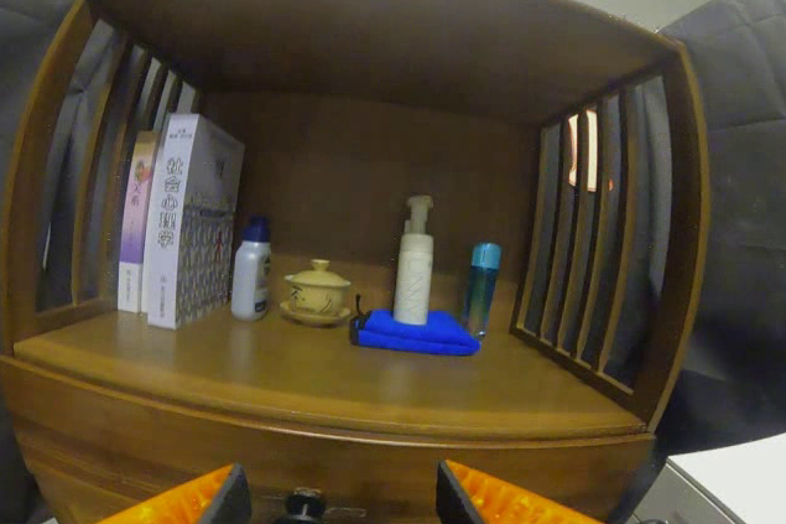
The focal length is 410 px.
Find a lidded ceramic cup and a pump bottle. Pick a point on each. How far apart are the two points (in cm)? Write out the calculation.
Lidded ceramic cup: at (318, 292), depth ≈ 46.4 cm
Pump bottle: at (414, 263), depth ≈ 49.4 cm
Difference in the image plane ≈ 12.3 cm
Depth difference = 49.4 - 46.4 = 3.0 cm
Total distance = sqrt(difference in the image plane^2 + depth difference^2) = sqrt(12.3^2 + 3.0^2) = 12.7 cm
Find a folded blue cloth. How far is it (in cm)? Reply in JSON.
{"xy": [414, 333], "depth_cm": 42.4}
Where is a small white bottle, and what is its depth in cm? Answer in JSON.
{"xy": [249, 269], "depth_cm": 45.0}
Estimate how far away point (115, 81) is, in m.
0.318
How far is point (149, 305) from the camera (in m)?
0.386
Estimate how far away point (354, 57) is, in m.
0.388
